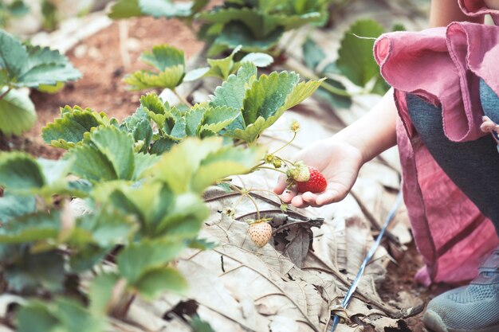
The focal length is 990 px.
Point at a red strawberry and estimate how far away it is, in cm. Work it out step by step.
Pixel: (312, 182)
Opposite edges: (298, 188), (324, 177)
Size in pixels = √((324 - 298)² + (188 - 177)²) = 28 px
Real size ≈ 3.3 cm
Distance = focal length × real size / size in pixels = 990 × 3.3 / 28 = 116.7 cm
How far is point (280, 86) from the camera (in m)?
1.170
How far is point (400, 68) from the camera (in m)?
1.186
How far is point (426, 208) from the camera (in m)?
1.346
